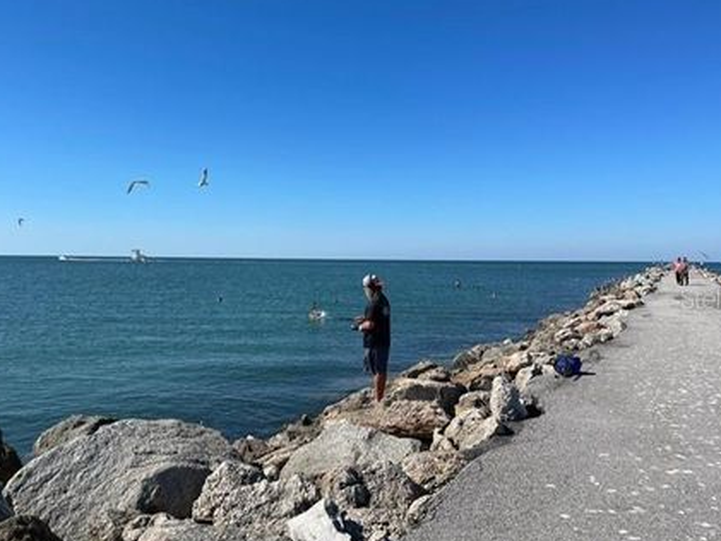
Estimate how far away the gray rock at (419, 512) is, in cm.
576.2
